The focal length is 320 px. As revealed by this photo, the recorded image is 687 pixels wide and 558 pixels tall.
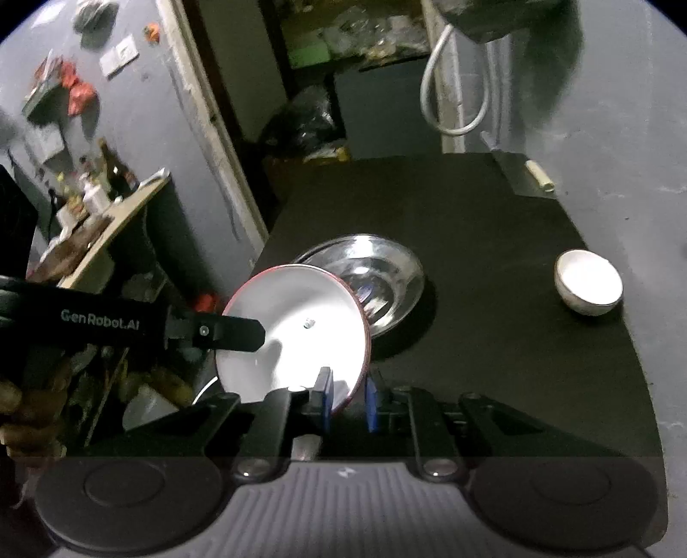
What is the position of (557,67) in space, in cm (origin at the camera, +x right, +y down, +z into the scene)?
(31.2, -34.5, 30.4)

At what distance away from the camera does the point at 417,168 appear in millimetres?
577

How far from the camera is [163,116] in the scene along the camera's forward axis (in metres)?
0.799

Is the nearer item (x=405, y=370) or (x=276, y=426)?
(x=276, y=426)

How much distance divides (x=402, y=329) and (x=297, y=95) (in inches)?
72.14

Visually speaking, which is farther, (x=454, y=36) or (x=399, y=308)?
(x=454, y=36)

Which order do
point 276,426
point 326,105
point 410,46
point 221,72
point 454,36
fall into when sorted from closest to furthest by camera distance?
point 276,426, point 454,36, point 221,72, point 410,46, point 326,105

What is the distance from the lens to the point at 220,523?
0.038 metres

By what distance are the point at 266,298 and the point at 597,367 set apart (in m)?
0.311

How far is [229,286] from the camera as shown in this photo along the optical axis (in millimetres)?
1382

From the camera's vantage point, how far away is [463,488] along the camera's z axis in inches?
1.88

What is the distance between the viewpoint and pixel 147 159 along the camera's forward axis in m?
0.917

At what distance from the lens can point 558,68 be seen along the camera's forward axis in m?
0.302

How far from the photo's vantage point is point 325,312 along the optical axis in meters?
0.174

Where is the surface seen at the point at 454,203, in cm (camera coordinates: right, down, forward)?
(16.7, -15.0, 47.2)

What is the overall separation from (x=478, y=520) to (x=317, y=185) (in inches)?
24.66

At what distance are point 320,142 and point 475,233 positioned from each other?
60.47 inches

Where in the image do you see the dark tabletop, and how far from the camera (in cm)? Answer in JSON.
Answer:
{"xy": [493, 342], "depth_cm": 29.7}
